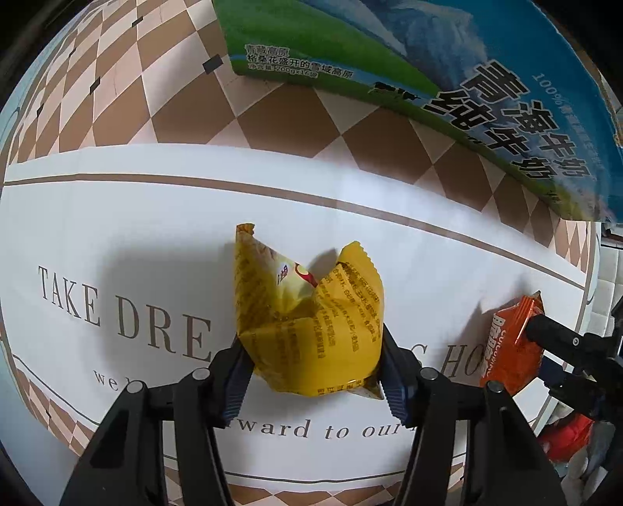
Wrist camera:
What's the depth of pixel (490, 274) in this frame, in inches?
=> about 5.6 inches
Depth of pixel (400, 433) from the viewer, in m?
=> about 0.151 metres
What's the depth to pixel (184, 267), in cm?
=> about 11.9 centimetres
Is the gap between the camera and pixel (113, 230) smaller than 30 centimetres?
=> yes
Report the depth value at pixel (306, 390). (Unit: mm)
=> about 87 millimetres
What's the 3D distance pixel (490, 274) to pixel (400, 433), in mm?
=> about 147 millimetres
